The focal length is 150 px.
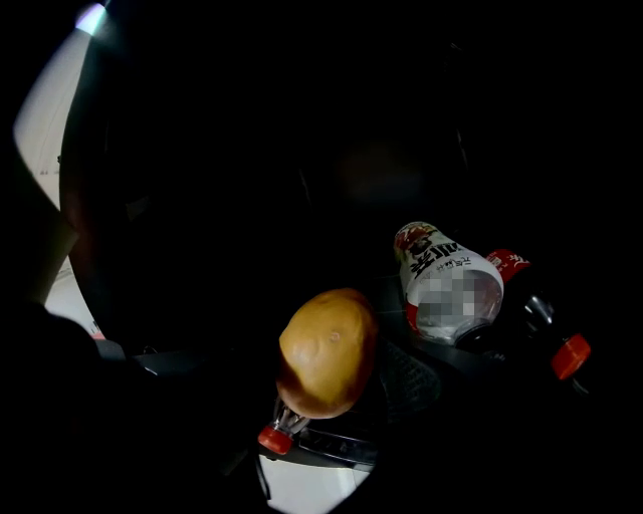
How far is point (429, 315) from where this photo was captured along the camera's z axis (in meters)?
0.094

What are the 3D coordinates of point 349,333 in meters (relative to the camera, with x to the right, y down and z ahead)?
(0.013, 0.040, 0.075)

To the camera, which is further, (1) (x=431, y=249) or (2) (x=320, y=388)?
(1) (x=431, y=249)

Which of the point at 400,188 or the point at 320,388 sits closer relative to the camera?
the point at 320,388

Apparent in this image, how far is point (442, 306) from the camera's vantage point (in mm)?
88

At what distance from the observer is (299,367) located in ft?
0.233

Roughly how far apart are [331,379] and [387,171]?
10.77 inches

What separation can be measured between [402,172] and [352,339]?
253 mm

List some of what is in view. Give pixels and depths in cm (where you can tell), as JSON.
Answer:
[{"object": "labelled cup", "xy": [447, 286], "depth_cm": 8.9}, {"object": "red-capped bottle", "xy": [543, 322]}]

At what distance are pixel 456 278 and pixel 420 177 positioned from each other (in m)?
0.199

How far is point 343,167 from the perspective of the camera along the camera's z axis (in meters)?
0.238

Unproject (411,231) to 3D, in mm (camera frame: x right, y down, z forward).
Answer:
(121, -37, 192)

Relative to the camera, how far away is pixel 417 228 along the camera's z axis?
0.627 ft

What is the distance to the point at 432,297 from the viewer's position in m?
0.095

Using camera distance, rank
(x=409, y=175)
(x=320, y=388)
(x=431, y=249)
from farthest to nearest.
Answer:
(x=409, y=175), (x=431, y=249), (x=320, y=388)

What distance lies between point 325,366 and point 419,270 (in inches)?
4.05

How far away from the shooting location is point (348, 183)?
246mm

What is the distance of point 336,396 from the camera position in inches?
2.55
